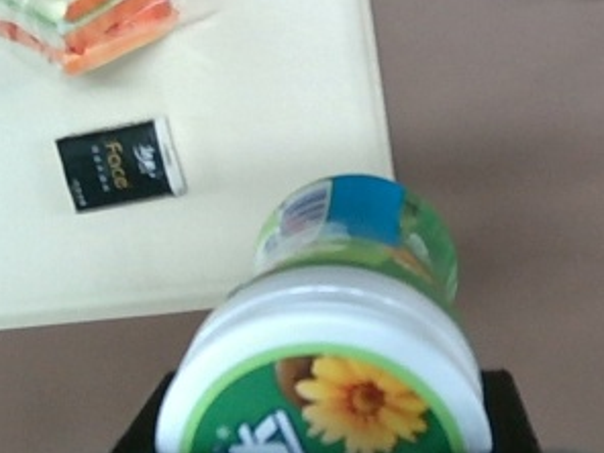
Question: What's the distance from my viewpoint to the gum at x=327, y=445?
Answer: 12.8cm

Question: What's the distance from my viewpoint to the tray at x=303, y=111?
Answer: 53.9cm

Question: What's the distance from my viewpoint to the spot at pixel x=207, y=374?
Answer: 12.7cm

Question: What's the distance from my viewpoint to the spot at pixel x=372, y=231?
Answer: 16.4cm

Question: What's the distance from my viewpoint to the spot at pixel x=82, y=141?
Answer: 54.7cm

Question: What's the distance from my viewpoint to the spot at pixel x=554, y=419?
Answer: 58.5cm

